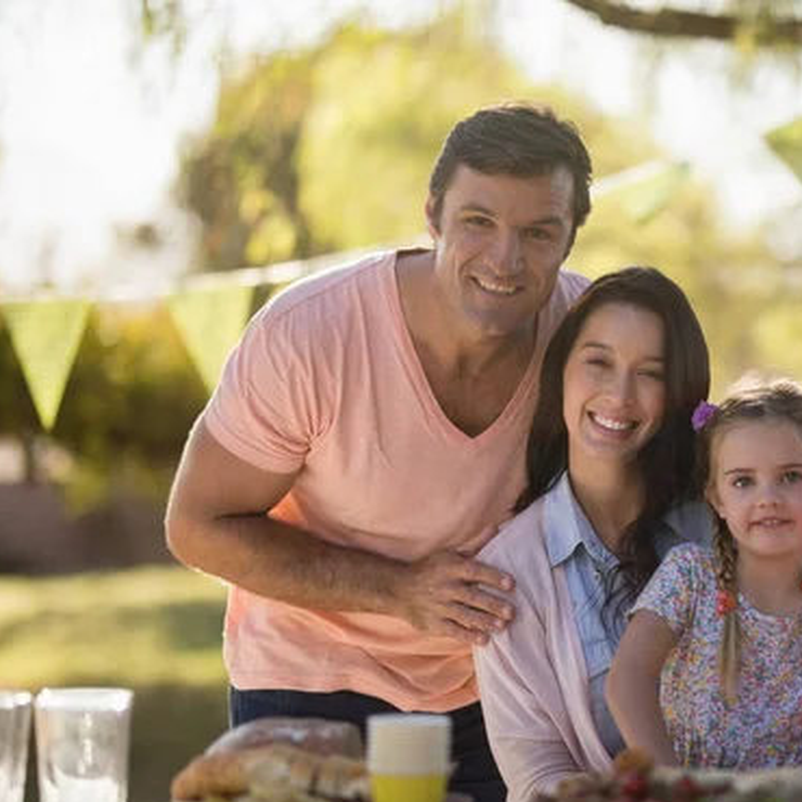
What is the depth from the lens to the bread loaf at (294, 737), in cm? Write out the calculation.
Edge pixels: (208, 746), (363, 748)
Physical span across the line of sight ≈ 18.3 cm
Apparent span = sqrt((363 - 208)^2 + (748 - 746)^2) = 155 px
Focal length ≈ 2160 px
Distance from the camera = focal length * physical span / apparent span = 2160 * 18.3 / 155 = 255.0 cm
